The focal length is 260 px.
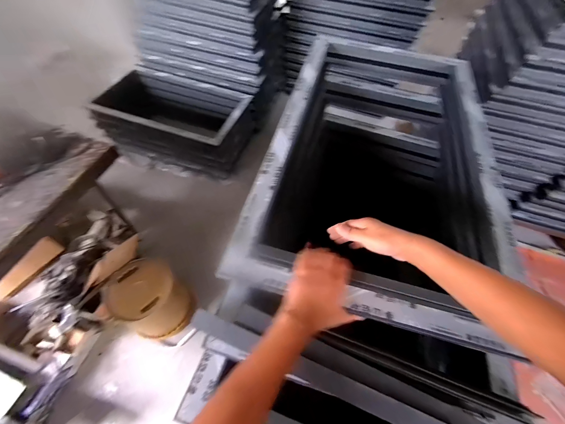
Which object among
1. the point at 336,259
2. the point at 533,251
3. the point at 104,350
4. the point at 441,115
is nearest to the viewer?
the point at 336,259

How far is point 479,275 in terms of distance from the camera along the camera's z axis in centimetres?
33.2

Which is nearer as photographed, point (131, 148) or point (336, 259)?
point (336, 259)

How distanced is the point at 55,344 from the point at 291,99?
4.585 ft

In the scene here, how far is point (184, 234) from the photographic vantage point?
1863 millimetres

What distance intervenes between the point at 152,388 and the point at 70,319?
1.594ft

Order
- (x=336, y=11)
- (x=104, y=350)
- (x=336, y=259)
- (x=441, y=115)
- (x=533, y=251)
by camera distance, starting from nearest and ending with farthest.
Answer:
(x=336, y=259) < (x=441, y=115) < (x=104, y=350) < (x=533, y=251) < (x=336, y=11)

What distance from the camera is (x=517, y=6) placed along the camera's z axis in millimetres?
1171

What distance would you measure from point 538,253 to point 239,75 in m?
2.297

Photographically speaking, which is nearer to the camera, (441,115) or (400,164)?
(441,115)

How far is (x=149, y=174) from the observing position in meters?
1.665

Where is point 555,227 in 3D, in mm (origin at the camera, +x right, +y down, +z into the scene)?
(1676, 94, 1577)

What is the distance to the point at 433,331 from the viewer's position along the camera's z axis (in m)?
0.417

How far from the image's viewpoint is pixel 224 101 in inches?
80.53

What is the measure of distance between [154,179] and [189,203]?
0.908 ft

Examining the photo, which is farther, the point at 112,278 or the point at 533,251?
the point at 533,251

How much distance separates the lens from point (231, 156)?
6.117 feet

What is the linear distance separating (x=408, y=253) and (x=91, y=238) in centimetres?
149.8

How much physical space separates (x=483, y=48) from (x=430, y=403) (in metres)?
1.762

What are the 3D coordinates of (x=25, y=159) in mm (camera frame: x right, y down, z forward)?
(-815, -167, 811)

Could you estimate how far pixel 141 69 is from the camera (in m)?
1.846

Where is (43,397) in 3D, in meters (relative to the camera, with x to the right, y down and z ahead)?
(-0.985, 0.763, 1.058)

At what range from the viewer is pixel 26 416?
3.303 ft
